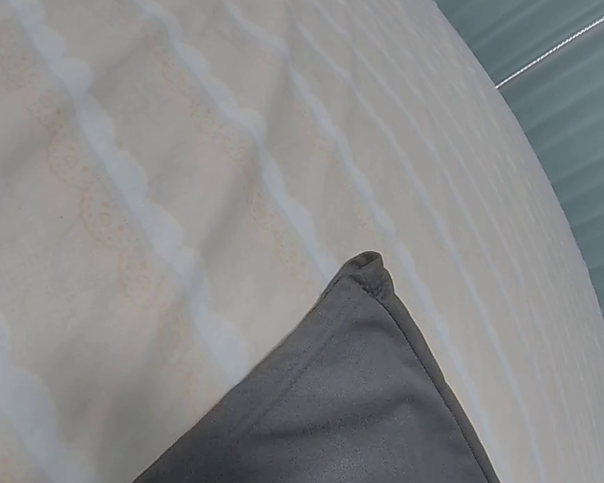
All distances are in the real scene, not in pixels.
- distance the point at [427, 125] to the point at [334, 197]: 9 inches
- distance camera to the point at [8, 208]: 4 inches
- camera range to the point at [334, 197]: 9 inches
- the point at [37, 88] camera range: 5 inches
- camera-nearest of the point at [197, 235] and the point at [245, 53]: The point at [197, 235]
- estimated depth of the point at [151, 391]: 4 inches
- the point at [427, 125] depth from viewpoint: 16 inches
